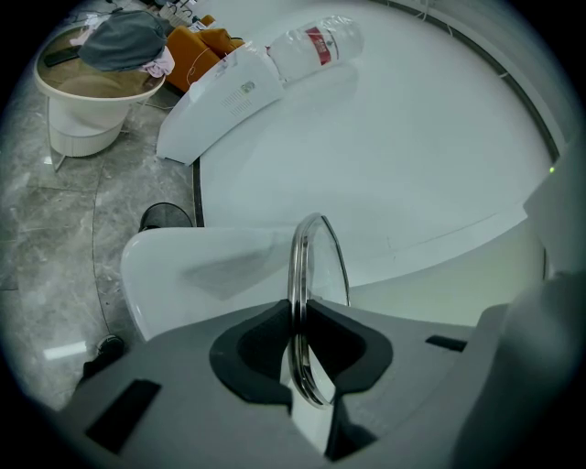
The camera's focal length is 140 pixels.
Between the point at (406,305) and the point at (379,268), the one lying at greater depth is the point at (406,305).
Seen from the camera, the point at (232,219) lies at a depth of 700 millimetres.
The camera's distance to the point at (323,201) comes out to 529 millimetres.
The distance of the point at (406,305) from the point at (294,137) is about 993 millimetres.
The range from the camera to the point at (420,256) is 395 millimetres.
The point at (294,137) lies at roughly 579 millimetres from the camera.
